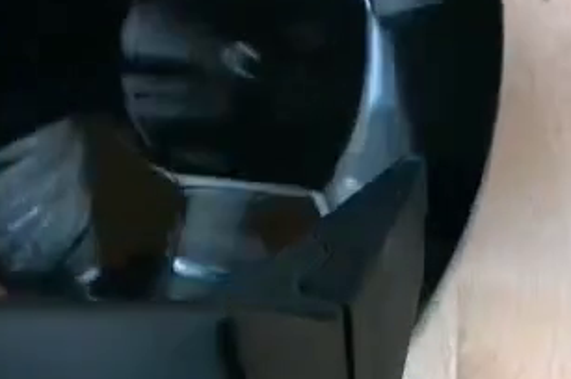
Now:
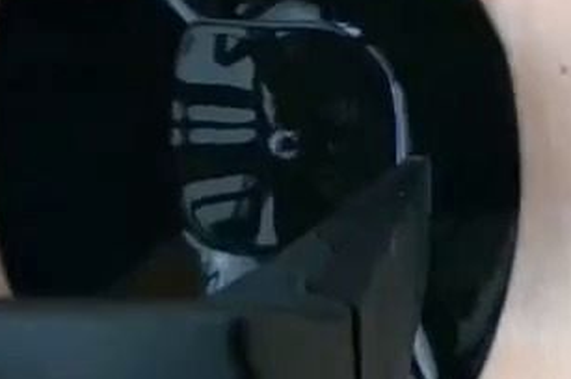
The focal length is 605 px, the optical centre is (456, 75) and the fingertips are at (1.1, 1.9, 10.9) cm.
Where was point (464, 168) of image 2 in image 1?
[443, 105]
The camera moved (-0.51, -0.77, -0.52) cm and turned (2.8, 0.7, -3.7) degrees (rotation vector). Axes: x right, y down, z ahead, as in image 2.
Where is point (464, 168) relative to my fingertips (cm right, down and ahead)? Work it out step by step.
Match in image 1: (443, 105)
Lens distortion: small
Corrected for the turn = (443, 105) rotated by (-2.8, -0.7, 3.7) degrees = (433, 134)
Shift in y = 134 − 168 = -34 px
Pixels from centre = 134 − 75 = 59 px
Depth = (focal length × move down − pixels from centre × move ahead) ÷ shift = (605 × (-0.77) − 59 × (-0.52)) ÷ (-34) = (-465.85 − (-30.68)) ÷ (-34) = -435.17 ÷ (-34) = 12.8 cm
Right of the camera = (x − centre x) × depth ÷ focal length = (464 − 456) × 12.8 ÷ 605 = 0.2 cm
Down from the camera = (y − centre y) × depth ÷ focal length = (168 − 75) × 12.8 ÷ 605 = 2.0 cm
From the fingertips = (right, down, depth) − fingertips = (0.2, 2.0, 12.8) − (1.1, 1.9, 10.9) = (-0.9, 0.1, 1.9) cm
Between the fingers? no
